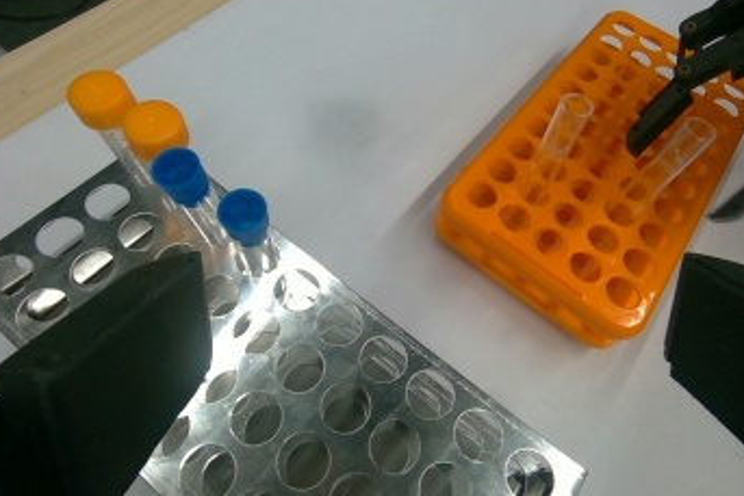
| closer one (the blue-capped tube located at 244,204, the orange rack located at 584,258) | blue-capped tube |
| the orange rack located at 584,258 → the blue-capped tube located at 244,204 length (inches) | 7.2 |
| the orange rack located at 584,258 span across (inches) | 4.8 |
